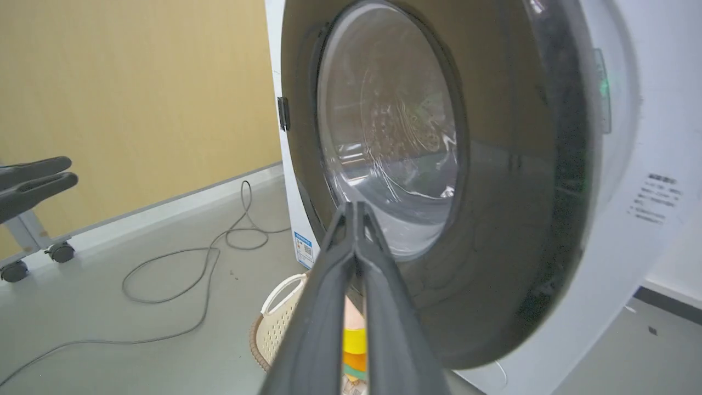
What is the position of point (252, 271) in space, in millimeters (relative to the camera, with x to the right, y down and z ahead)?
(-287, 220, 805)

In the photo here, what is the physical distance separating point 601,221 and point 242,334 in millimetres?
695

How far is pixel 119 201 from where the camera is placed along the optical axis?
907 millimetres

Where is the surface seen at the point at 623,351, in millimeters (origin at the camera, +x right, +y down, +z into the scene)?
(619, 347, 569)

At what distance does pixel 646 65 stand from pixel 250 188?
4.108 feet

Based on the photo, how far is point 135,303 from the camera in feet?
2.303

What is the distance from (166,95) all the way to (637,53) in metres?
1.115

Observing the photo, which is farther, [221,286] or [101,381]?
[221,286]

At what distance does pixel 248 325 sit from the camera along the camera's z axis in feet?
2.144

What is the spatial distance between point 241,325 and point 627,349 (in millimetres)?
899

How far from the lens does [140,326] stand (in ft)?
2.122

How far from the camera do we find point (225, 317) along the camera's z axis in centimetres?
67.1

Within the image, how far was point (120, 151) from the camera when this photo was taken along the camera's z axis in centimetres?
86.0

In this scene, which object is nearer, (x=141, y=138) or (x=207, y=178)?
(x=141, y=138)

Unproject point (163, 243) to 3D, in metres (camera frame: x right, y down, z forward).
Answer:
(-0.634, 0.158, 0.915)

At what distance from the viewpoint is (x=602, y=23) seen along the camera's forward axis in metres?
0.225

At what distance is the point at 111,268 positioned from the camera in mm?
810

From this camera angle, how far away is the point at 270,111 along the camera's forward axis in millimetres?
1180

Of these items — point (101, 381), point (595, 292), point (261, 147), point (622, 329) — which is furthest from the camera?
point (261, 147)

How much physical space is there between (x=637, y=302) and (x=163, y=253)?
138.4cm

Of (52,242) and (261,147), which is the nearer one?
(52,242)

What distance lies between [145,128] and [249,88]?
15.60 inches

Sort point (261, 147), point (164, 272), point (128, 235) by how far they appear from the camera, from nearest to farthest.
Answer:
point (164, 272) < point (128, 235) < point (261, 147)
